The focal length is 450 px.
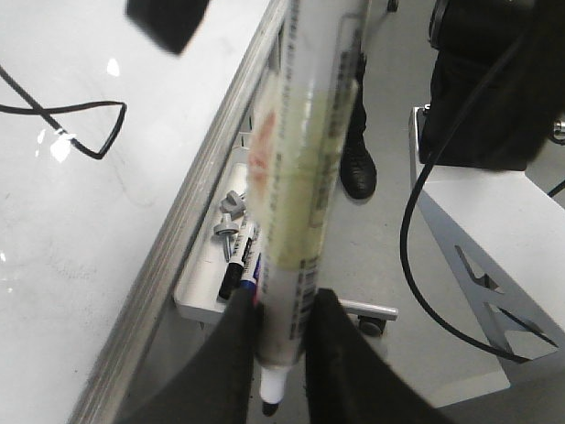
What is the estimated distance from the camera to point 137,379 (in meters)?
0.216

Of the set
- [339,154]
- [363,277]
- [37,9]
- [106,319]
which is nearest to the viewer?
[339,154]

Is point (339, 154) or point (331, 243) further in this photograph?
point (331, 243)

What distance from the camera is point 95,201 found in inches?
9.01

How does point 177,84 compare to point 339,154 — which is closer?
point 339,154

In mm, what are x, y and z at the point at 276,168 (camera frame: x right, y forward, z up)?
(-1, 96, 9)

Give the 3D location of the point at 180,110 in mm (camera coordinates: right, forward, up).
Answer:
(-66, 293, 66)

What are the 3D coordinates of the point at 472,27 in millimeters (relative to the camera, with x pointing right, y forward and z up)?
(145, 343, 141)

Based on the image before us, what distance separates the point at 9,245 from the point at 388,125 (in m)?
1.593

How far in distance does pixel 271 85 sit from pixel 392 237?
1.299 metres

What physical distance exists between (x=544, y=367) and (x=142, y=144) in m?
0.423

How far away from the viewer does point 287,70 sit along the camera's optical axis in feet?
0.281

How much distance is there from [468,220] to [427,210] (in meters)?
0.037

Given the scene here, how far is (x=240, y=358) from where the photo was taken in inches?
3.21

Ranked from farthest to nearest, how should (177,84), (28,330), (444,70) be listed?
(444,70)
(177,84)
(28,330)

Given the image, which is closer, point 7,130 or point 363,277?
point 7,130

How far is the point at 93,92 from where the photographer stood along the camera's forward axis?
0.814ft

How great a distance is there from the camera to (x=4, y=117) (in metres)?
0.208

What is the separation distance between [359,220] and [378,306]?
0.331 m

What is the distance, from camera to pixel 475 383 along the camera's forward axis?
1.109m

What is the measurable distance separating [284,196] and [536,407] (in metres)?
0.498

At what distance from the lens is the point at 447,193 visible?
41.8cm

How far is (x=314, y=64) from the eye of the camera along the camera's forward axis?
8.3cm
